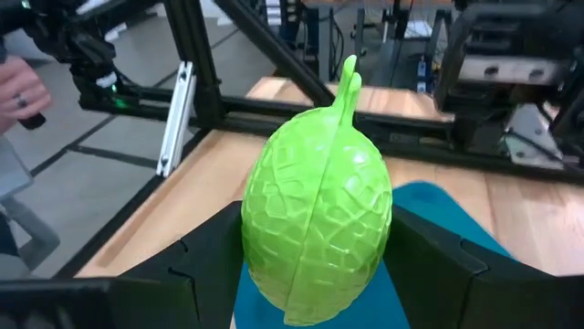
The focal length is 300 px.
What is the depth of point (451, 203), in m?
0.235
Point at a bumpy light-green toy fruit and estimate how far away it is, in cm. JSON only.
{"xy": [317, 206], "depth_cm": 7.8}
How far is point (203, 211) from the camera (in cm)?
33.0
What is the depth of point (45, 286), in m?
0.034
